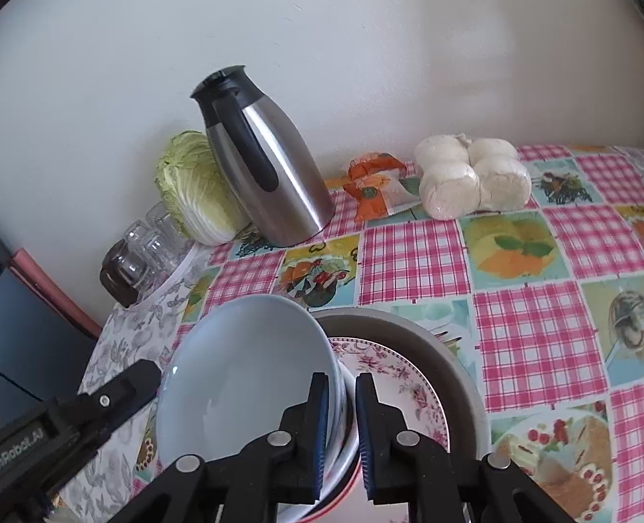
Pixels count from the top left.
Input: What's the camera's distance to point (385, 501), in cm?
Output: 6
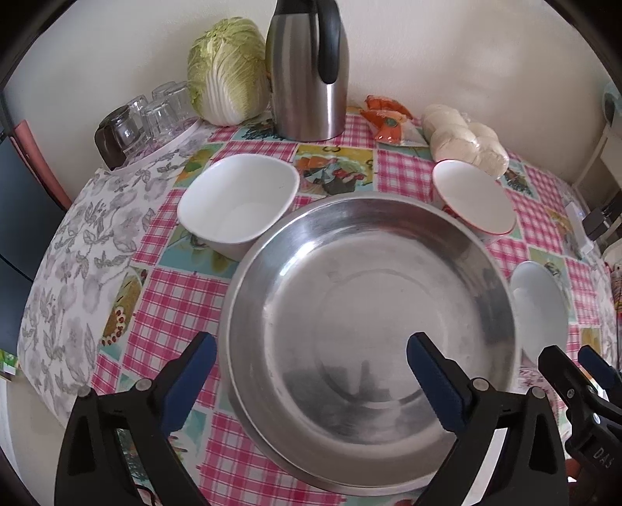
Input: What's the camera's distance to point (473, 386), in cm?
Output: 6
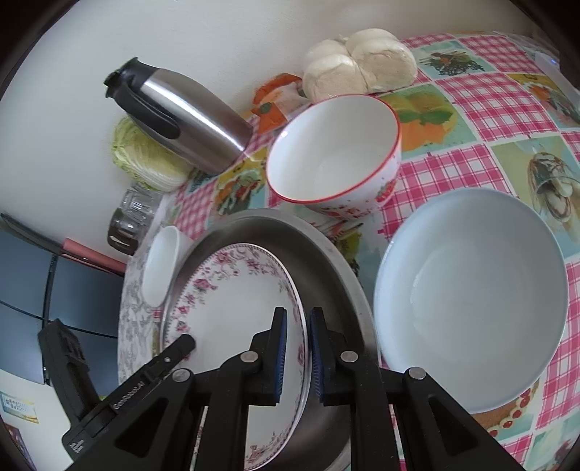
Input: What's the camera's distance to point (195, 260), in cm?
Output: 21
